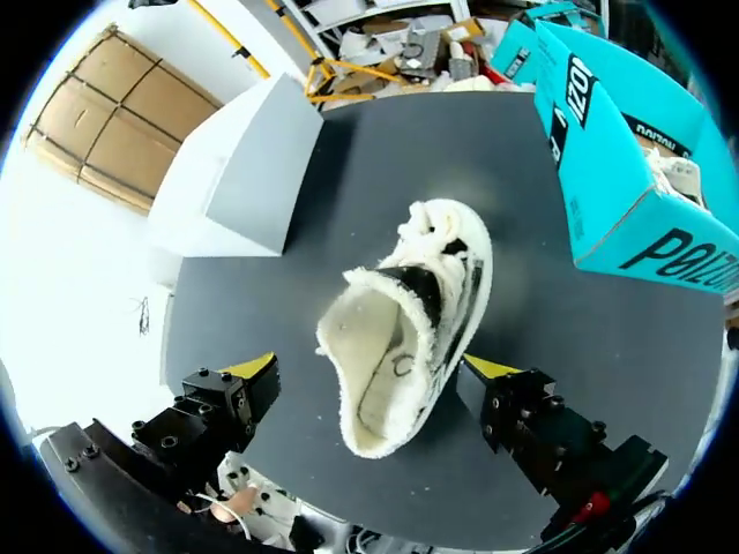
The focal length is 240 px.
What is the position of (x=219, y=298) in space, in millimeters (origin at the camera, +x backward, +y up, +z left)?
(-388, -44, 277)

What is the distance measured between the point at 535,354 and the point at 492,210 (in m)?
0.163

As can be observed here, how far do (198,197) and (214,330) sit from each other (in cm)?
36.8

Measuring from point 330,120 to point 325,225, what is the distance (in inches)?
9.52

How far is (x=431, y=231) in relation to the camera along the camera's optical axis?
0.630ft

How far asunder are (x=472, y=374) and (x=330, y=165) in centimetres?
36.3

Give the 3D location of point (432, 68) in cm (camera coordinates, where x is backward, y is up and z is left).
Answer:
(-100.7, 118.6, -35.5)

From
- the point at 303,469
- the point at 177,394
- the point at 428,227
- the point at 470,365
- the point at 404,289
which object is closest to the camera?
the point at 470,365

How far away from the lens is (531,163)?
0.783ft

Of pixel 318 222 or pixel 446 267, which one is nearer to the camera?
pixel 446 267

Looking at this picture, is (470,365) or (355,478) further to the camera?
(355,478)

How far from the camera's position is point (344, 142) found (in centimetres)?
36.8

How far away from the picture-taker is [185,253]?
44.7 centimetres

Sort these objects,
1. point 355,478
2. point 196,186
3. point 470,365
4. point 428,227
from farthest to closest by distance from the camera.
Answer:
point 196,186 > point 355,478 > point 428,227 > point 470,365

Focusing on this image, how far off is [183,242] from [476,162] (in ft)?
1.636

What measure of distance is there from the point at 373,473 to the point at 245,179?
1.293 ft

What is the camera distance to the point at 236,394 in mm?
70

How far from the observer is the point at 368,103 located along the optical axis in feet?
1.249

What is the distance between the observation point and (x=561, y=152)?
195 mm

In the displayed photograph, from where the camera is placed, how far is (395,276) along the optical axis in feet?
0.427

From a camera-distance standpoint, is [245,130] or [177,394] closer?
[245,130]

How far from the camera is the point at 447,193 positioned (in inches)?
10.82

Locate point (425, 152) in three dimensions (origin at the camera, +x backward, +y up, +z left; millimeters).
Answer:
(-302, 167, -75)
